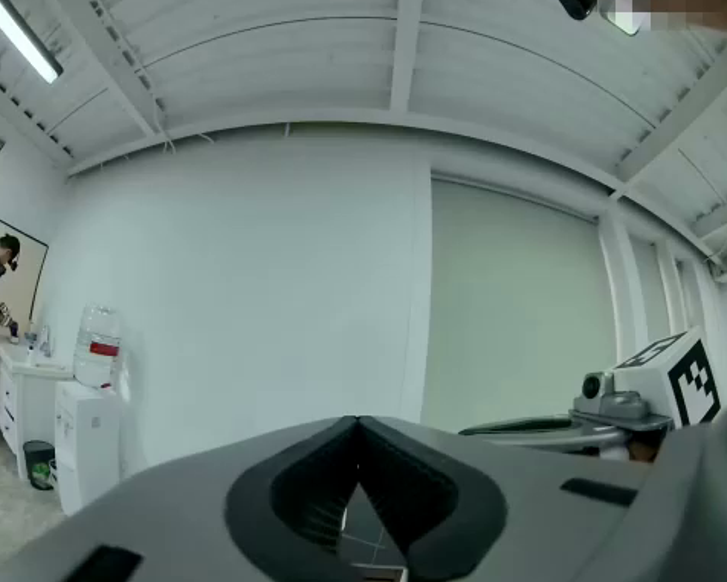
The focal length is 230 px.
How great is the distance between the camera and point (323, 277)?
115.9 centimetres

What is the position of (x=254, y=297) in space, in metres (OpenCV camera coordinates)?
(-0.566, 0.028, 1.125)

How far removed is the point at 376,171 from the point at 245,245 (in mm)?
916

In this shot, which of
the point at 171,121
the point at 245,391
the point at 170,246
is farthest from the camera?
the point at 171,121

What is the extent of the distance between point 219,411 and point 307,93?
202.6 cm

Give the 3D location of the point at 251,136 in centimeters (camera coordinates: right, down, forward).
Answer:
(-86.7, -123.0, 153.1)

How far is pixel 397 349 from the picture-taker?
1.054 m

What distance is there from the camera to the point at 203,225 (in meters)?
1.274

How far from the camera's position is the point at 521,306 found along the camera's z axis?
4.343ft

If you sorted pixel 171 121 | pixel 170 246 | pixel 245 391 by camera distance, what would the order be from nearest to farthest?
1. pixel 245 391
2. pixel 170 246
3. pixel 171 121

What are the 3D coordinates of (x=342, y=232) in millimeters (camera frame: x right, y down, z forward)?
(-111, -318, 1239)

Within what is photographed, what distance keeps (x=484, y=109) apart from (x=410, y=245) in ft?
3.578

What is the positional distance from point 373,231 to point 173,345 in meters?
1.291

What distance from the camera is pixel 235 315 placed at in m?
1.094

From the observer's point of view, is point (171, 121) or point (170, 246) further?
point (171, 121)

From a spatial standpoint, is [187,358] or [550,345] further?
[550,345]

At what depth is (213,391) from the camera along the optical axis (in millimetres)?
970

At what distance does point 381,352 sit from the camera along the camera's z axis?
1.048 metres

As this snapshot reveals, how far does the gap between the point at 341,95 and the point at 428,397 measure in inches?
76.99

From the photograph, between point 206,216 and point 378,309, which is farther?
point 206,216

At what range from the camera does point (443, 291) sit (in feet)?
4.370

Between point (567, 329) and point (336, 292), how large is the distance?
1.565 metres

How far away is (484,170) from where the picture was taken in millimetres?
1499
